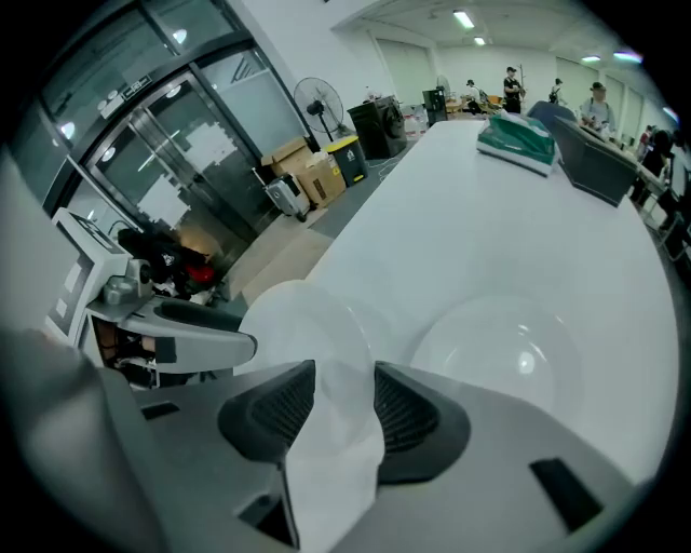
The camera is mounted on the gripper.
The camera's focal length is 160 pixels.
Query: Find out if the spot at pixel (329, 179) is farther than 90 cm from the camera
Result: Yes
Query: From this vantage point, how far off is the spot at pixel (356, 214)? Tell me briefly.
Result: Estimated at 26.8 cm.
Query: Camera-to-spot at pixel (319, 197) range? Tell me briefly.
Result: Around 170.2 cm.
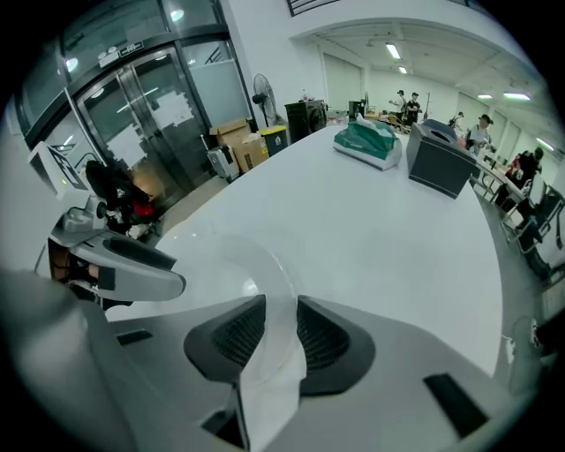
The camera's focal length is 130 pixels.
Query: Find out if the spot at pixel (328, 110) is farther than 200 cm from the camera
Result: Yes
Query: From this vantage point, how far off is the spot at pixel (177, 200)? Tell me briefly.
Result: Estimated at 193.9 cm.
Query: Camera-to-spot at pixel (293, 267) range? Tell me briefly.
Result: Around 15.3 cm.
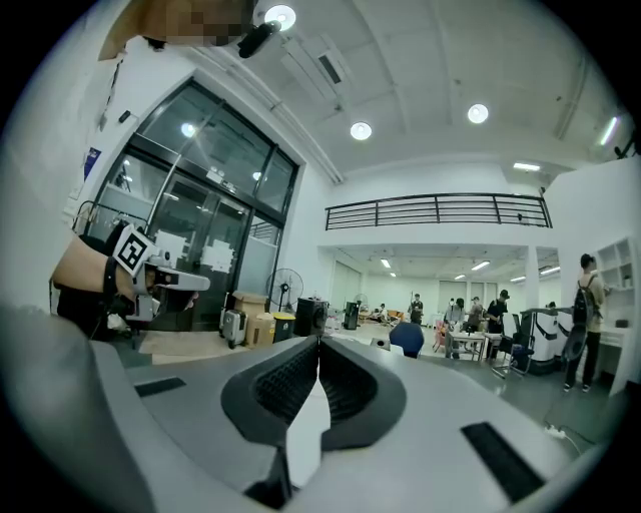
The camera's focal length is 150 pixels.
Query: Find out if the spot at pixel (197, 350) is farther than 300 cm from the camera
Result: No
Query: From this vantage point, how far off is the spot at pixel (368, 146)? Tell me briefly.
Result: Estimated at 358.1 cm.
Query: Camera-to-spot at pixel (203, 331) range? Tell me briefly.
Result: Around 206.1 cm.
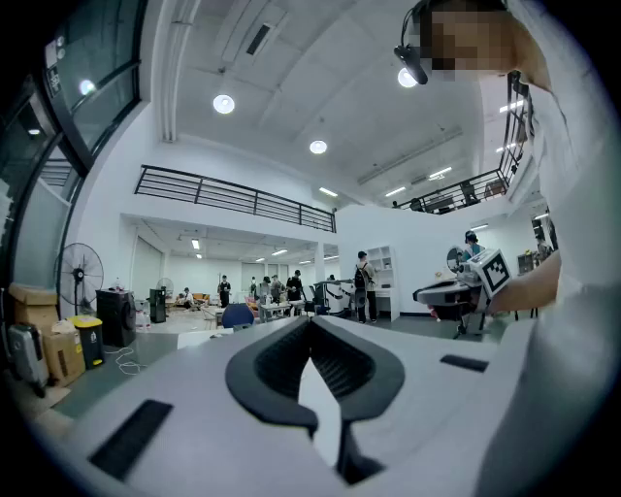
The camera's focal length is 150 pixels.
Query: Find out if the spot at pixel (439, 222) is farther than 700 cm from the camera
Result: No
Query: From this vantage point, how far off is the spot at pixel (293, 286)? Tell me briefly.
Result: Estimated at 406.9 cm.
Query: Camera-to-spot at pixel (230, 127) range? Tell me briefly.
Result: Around 321.9 cm.
